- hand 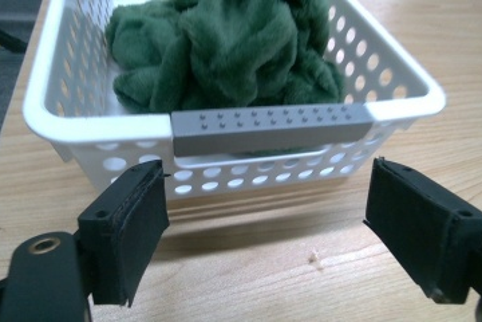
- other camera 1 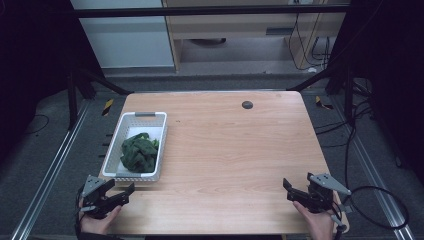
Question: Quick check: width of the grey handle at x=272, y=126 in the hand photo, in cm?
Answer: 1.7 cm

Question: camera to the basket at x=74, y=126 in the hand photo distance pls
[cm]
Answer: 9.4 cm

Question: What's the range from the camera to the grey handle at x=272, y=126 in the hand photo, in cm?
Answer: 10.8 cm

